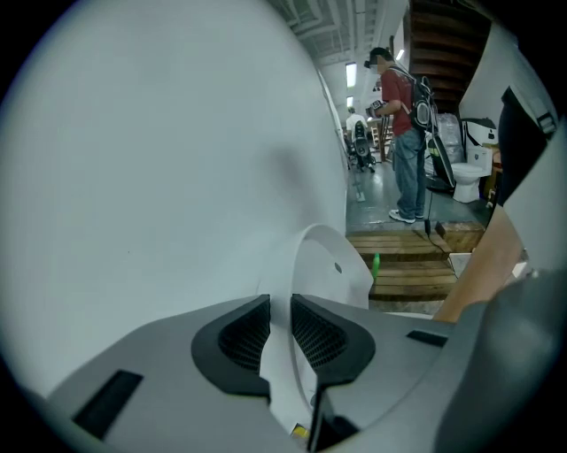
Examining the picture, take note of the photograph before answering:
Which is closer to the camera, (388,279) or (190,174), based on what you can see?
(190,174)

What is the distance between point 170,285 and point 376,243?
4.763 feet

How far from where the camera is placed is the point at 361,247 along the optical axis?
1179 mm

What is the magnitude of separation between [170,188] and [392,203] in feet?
6.657

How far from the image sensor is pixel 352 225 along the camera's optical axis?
139.6 cm

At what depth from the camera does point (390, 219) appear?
125.2cm

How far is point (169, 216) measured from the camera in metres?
0.105

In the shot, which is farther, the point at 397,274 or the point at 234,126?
the point at 397,274

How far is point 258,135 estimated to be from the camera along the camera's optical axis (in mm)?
218

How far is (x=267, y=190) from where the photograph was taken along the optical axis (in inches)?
9.47

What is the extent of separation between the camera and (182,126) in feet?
0.353

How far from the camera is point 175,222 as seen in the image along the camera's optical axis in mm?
110

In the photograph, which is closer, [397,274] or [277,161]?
[277,161]

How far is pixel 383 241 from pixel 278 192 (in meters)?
1.315

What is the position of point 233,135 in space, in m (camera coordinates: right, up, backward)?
(-0.075, 0.137, -0.170)

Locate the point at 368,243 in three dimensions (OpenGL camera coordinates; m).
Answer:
(0.823, -0.161, -1.178)

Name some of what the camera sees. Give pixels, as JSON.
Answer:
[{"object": "person", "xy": [403, 133]}]

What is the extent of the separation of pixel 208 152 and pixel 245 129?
9.3 centimetres
